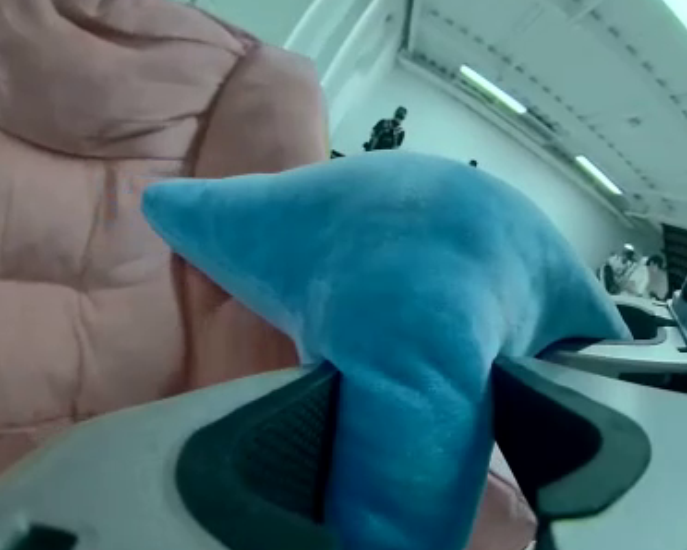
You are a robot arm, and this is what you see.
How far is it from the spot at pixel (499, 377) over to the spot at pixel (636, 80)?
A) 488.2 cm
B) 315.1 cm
B)
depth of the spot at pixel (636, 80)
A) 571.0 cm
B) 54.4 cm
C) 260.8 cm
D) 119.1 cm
D)
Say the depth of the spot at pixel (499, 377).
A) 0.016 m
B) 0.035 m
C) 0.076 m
C)
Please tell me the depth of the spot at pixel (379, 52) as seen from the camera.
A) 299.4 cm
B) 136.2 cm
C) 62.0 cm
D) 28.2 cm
A)
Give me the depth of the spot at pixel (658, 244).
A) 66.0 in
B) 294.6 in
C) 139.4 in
C)
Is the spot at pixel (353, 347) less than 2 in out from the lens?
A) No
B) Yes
A)
